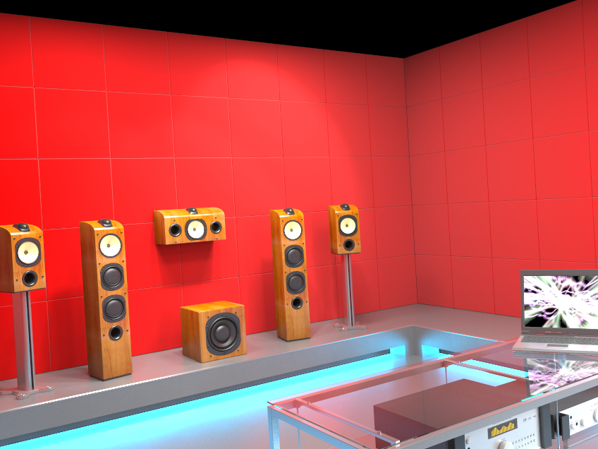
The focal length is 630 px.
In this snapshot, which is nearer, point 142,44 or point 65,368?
point 65,368

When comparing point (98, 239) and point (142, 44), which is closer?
point (98, 239)

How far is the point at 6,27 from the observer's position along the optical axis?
435 centimetres

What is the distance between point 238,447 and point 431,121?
3.74 metres

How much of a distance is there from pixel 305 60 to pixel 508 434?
4359 mm

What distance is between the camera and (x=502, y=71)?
207 inches

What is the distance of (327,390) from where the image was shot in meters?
2.10

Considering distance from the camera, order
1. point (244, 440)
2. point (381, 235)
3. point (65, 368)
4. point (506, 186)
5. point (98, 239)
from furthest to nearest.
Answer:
1. point (381, 235)
2. point (506, 186)
3. point (65, 368)
4. point (98, 239)
5. point (244, 440)

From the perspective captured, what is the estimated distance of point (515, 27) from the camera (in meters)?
5.12

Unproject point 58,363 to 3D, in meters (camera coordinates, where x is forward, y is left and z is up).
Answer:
(4.53, 1.70, -0.98)

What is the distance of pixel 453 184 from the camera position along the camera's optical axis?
19.2 ft

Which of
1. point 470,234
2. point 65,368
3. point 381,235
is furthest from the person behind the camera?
point 381,235

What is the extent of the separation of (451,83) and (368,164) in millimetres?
1087

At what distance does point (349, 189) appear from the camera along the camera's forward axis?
233 inches

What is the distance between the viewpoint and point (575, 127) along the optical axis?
15.5 feet

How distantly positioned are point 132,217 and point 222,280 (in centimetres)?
90

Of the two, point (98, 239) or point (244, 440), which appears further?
point (98, 239)

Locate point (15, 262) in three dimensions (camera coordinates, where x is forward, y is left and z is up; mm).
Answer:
(3848, 1706, -231)

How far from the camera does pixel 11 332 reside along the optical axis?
4.37 metres

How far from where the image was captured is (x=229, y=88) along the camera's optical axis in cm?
525

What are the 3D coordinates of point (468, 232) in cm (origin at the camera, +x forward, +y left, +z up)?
(572, -157, -7)

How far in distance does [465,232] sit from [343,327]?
1484 mm

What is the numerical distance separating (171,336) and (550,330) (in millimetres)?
3166
